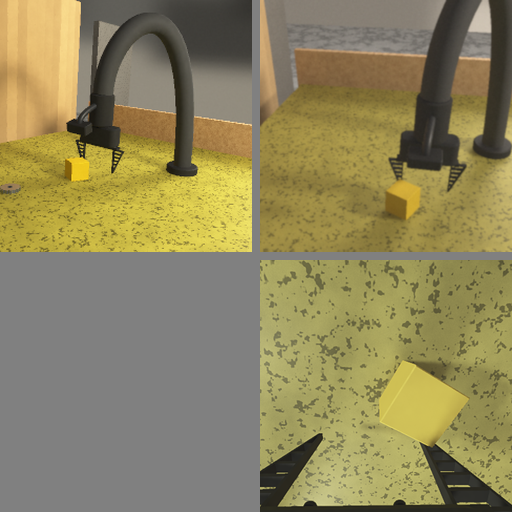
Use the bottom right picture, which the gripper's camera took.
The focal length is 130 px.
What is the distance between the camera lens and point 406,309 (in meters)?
0.12

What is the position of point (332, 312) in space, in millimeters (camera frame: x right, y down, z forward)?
(-47, -64, 113)

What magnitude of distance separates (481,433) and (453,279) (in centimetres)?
16.1

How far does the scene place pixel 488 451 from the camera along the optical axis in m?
0.16

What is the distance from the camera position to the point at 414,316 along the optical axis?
0.387 feet

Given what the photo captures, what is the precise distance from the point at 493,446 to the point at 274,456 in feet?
0.84

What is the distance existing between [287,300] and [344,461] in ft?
0.56

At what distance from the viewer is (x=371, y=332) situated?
119mm

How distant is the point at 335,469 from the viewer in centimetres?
15.5

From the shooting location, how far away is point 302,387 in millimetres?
128

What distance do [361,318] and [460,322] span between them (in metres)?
0.09

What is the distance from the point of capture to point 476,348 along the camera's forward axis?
0.13 m

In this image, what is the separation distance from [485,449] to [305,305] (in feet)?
0.80

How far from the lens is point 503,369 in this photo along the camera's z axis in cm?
13.6

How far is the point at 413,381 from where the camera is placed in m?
0.09

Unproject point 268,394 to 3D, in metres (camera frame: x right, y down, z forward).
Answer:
(-0.116, 0.008, 0.128)

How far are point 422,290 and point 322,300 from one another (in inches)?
3.40

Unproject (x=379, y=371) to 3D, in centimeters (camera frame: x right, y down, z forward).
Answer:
(-0.7, -1.5, 12.9)
